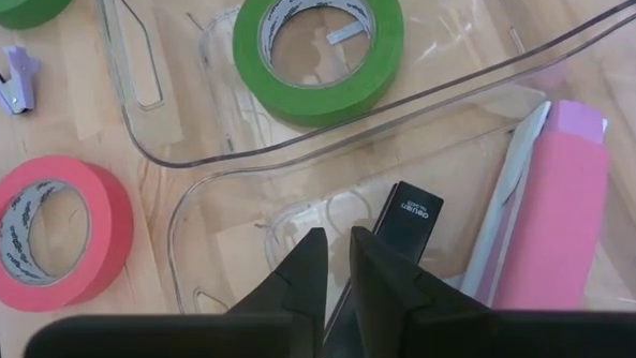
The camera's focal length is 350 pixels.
### Nearer to camera: the pink stapler at column 550, row 202, or the black stapler at column 397, row 233?
The pink stapler

### Let me know the depth of the point at column 200, row 280.
Approximately 25.7 cm

### i need the depth for the point at column 186, row 226
Approximately 26.5 cm

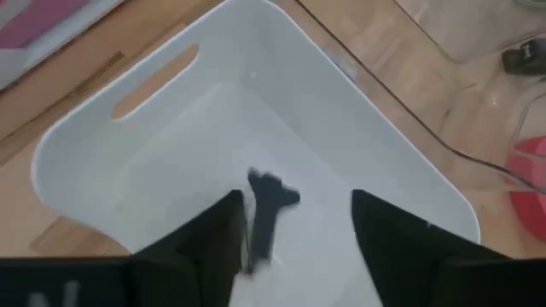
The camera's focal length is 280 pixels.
### Nearer to camera: the point at column 522, row 251, or the small dark stapler remover at column 268, row 209?
The small dark stapler remover at column 268, row 209

### Let me know the depth of the point at column 439, row 33.
Approximately 31.4 cm

### i need the depth for the point at column 111, row 205
Approximately 16.7 cm

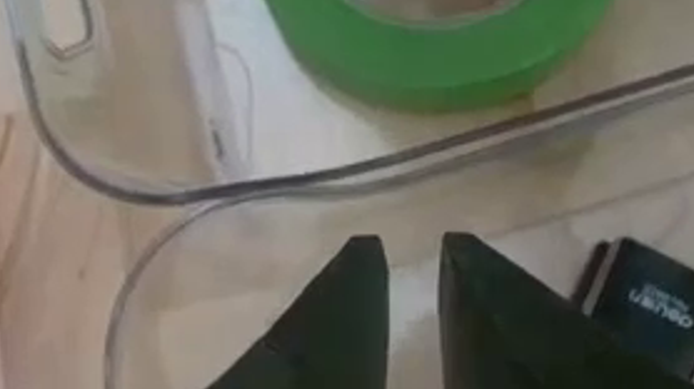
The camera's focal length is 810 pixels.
### Nearer to camera: the point at column 617, row 295, or the point at column 168, row 165?
The point at column 617, row 295

### Let me know the depth of the point at column 478, row 23.
Approximately 23.9 cm

### i need the depth for the point at column 136, row 31
Approximately 28.1 cm

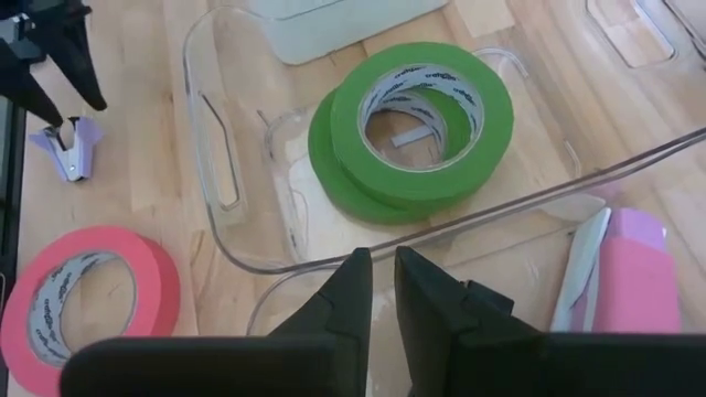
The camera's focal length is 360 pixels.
### Nearer to camera: the point at column 168, row 121, or the pink stapler at column 633, row 280?
The pink stapler at column 633, row 280

### Let me know the depth of the point at column 612, row 139.
Approximately 27.2 cm

### i need the depth for the point at column 223, row 261
Approximately 27.6 cm

